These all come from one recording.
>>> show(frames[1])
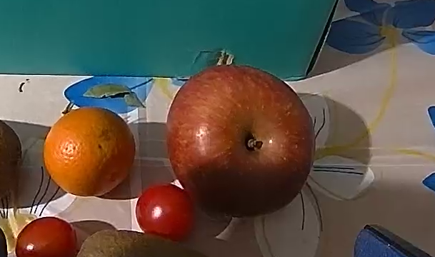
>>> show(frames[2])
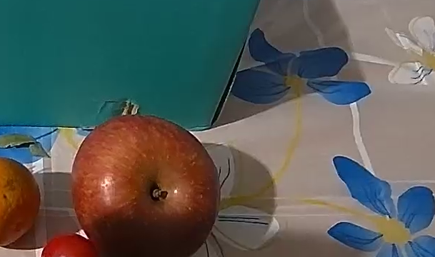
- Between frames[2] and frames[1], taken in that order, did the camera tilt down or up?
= down
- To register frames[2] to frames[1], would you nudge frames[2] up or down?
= up
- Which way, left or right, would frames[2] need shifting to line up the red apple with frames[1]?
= right
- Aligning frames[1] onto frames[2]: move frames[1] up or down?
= down
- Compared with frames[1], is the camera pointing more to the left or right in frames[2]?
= right
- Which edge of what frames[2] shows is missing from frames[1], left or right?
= right
